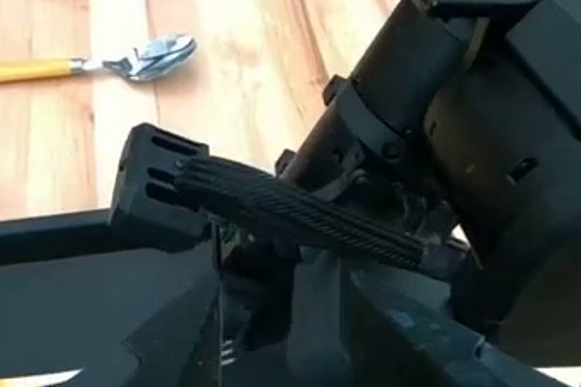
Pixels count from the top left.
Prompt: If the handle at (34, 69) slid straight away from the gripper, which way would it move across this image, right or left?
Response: left

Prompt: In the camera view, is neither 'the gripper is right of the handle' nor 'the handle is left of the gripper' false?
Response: yes

